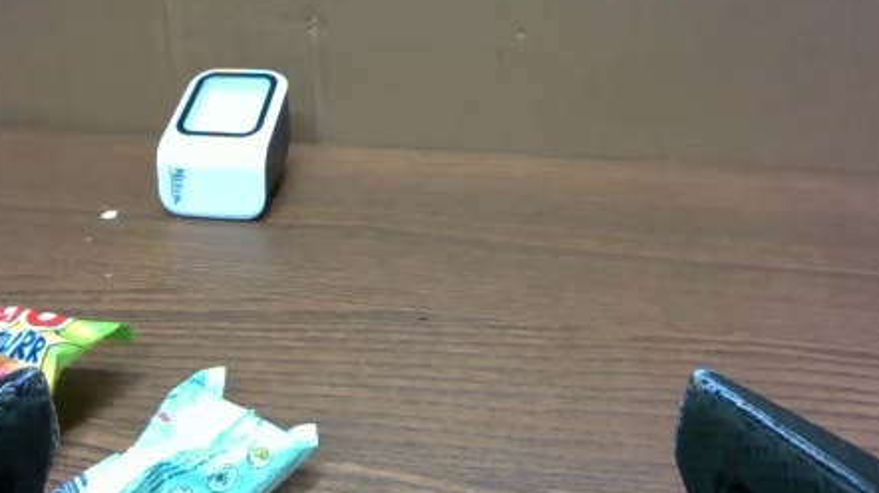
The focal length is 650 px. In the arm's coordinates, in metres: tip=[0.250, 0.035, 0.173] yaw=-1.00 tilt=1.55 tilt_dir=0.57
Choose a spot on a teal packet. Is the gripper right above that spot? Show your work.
Teal packet: at (177, 450)
Spot straight below the gripper: below the picture
Error right in the picture ≈ -0.076 m
Error up in the picture ≈ 0.111 m
Picture right, in the arm's axes = (cos(yaw), sin(yaw)) = (cos(-1.00), sin(-1.00)) = (0.540, -0.841)
Picture up, in the arm's axes = (-sin(yaw), cos(yaw)) = (0.841, 0.540)
Move = error right * picture right + error up * picture up = -0.076 * (0.540, -0.841) + 0.111 * (0.841, 0.540) = (0.052, 0.124) m
Goal = tip + move = (0.250, 0.035) + (0.052, 0.124) = (0.302, 0.159) m
Length of the move = sqrt(0.052^2 + 0.124^2) = 0.134 m
Lined up (within 0.02 m)? 0.134 >= 0.02, so no
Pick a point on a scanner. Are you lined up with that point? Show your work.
Scanner: at (223, 144)
Spot straight below the gripper: below the picture
Error right in the picture ≈ -0.113 m
Error up in the picture ≈ 0.394 m
Picture right, in the arm's axes = (cos(yaw), sin(yaw)) = (cos(-1.00), sin(-1.00)) = (0.540, -0.841)
Picture up, in the arm's axes = (-sin(yaw), cos(yaw)) = (0.841, 0.540)
Move = error right * picture right + error up * picture up = -0.113 * (0.540, -0.841) + 0.394 * (0.841, 0.540) = (0.270, 0.308) m
Goal = tip + move = (0.250, 0.035) + (0.270, 0.308) = (0.520, 0.343) m
Length of the move = sqrt(0.270^2 + 0.308^2) = 0.410 m
Lined up (within 0.02 m)? 0.410 >= 0.02, so no
